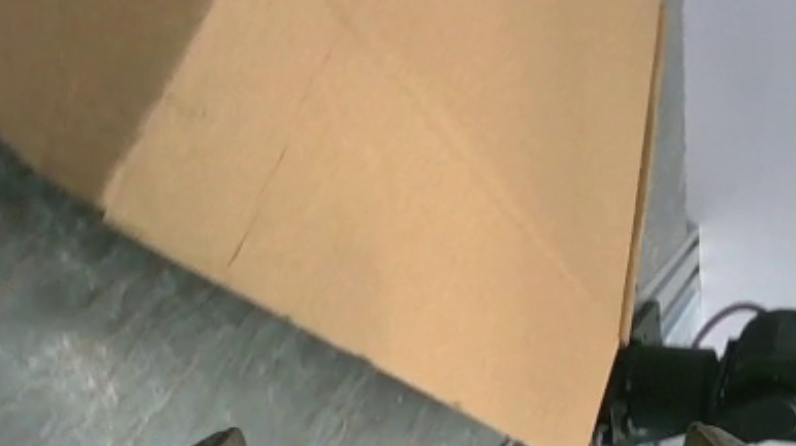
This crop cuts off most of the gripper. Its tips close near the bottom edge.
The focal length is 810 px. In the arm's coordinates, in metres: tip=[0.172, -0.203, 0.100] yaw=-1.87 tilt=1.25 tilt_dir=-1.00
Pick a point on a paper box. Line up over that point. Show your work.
Paper box: pixel (344, 70)
Spot straight below the gripper: (107, 409)
Offset right in the picture ≈ 0.012 m
Offset up in the picture ≈ 0.075 m
Picture right, in the arm's axes = (cos(yaw), sin(yaw)) = (cos(-1.87), sin(-1.87)) = (-0.295, -0.956)
Picture up, in the arm's axes = (-sin(yaw), cos(yaw)) = (0.956, -0.295)
Move = offset right × picture right + offset up × picture up = 0.012 × (-0.295, -0.956) + 0.075 × (0.956, -0.295) = (0.068, -0.034) m
Target = tip + move = (0.172, -0.203) + (0.068, -0.034) = (0.240, -0.237) m
Length of the move = √(0.068² + (-0.034)²) = 0.076 m
Already lined up (within 0.02 m)? 0.076 ≥ 0.02, so no
